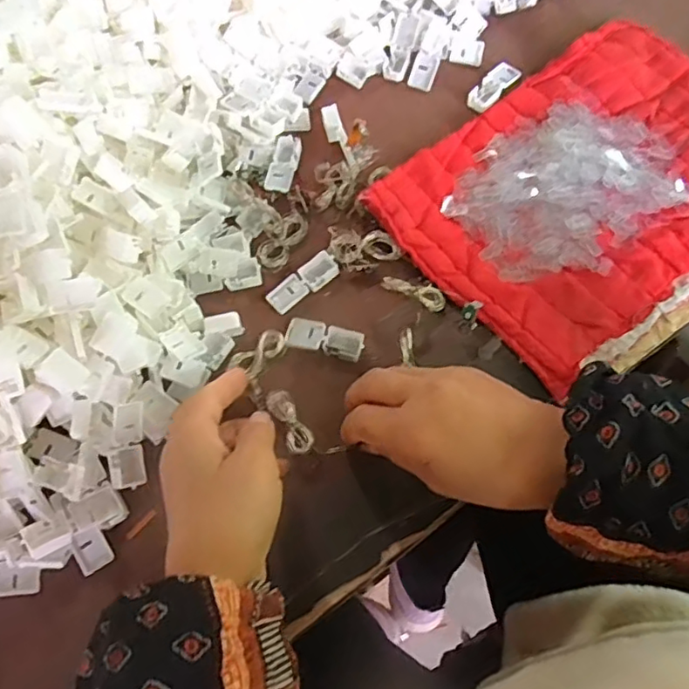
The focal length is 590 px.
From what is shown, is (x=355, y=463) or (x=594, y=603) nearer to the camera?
(x=355, y=463)

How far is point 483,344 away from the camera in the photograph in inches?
16.13

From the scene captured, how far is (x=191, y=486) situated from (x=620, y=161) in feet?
1.260

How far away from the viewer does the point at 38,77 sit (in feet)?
1.233

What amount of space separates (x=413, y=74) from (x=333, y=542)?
15.28 inches

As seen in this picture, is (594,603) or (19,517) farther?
(594,603)

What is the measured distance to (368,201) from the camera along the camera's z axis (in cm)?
43.1

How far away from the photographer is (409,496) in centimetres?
36.9

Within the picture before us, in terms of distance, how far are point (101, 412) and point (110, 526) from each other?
72 mm

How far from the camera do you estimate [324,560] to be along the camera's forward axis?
0.360 m

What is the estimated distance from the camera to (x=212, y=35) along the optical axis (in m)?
0.460

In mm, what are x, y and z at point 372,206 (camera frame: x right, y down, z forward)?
(21, -101, 429)

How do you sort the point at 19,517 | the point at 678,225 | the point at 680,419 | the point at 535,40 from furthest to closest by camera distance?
the point at 535,40, the point at 678,225, the point at 19,517, the point at 680,419

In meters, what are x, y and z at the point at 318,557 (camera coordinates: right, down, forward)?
(-0.016, 0.130, 0.360)

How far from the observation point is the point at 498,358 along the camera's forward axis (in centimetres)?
40.6

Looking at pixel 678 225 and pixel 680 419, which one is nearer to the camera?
pixel 680 419

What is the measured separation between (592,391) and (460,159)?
235mm

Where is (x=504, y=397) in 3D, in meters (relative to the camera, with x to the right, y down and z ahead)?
(0.085, 0.028, 0.312)

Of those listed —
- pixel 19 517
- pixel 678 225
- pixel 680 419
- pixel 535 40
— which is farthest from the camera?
pixel 535 40

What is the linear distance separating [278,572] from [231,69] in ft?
1.252

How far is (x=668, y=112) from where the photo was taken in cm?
47.4

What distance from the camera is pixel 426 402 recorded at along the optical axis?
0.309m

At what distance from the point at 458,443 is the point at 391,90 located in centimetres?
34.2
